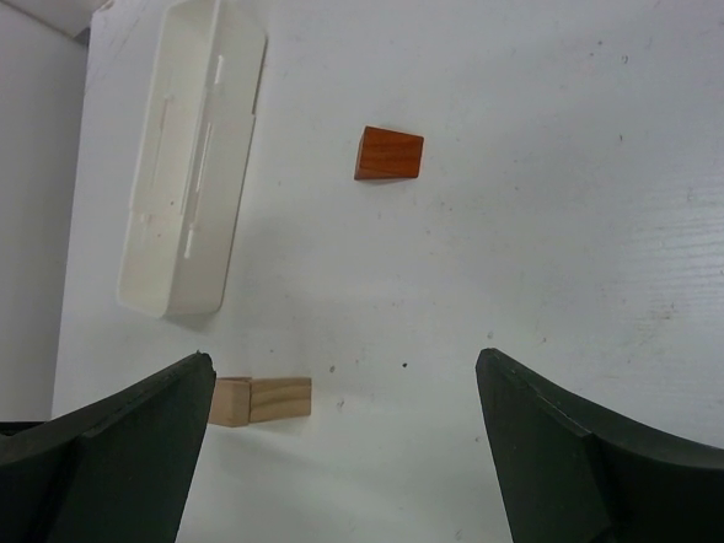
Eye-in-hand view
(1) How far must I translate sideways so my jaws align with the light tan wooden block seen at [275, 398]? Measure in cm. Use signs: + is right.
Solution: -5.6
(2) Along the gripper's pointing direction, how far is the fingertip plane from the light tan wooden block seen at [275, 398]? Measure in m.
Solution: 0.089
